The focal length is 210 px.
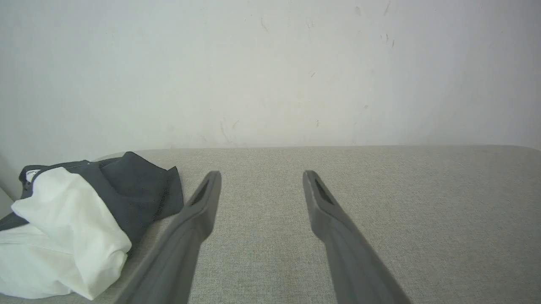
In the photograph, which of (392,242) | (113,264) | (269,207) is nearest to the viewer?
(113,264)

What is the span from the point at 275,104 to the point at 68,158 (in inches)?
26.28

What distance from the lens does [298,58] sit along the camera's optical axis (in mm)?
488

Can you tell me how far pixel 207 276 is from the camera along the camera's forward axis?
0.682ft

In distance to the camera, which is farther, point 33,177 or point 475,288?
point 33,177

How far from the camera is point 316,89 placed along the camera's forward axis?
0.529m

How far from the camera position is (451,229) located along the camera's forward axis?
0.802 feet

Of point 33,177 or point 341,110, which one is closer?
point 33,177

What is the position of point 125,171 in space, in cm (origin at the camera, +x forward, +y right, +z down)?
(27.7, -19.0, 3.1)

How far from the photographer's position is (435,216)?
0.262 m

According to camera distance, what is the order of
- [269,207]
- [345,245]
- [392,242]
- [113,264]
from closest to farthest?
[345,245] → [113,264] → [392,242] → [269,207]

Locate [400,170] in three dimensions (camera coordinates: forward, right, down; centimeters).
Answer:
(35.6, 23.1, 3.8)

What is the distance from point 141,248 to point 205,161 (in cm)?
18.6

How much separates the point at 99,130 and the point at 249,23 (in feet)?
1.678

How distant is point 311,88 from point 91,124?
0.612m

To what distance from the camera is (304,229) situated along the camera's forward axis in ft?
0.817

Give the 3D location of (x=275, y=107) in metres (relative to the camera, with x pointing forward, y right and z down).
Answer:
(0.554, 0.022, -0.109)

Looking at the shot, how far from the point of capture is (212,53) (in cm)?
48.1

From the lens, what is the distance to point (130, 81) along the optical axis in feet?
1.682

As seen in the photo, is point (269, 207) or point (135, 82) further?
point (135, 82)

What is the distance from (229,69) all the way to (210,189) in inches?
18.36

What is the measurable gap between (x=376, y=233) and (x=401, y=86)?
0.441 meters

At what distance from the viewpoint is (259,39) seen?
465 millimetres
